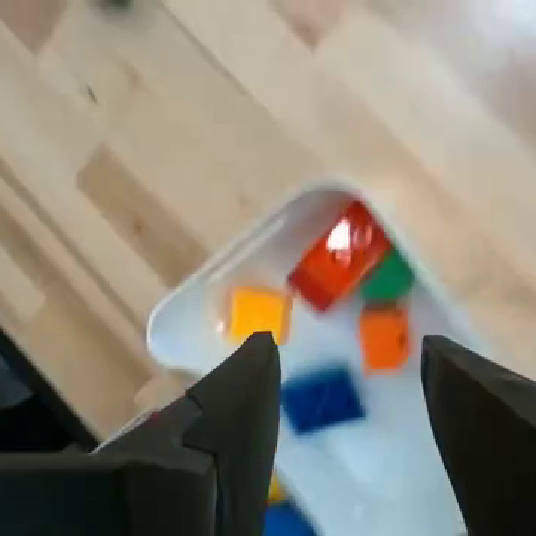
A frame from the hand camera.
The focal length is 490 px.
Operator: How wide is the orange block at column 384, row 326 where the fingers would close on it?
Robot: roughly 1.0 inches
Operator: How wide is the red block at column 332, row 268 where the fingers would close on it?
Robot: roughly 1.2 inches
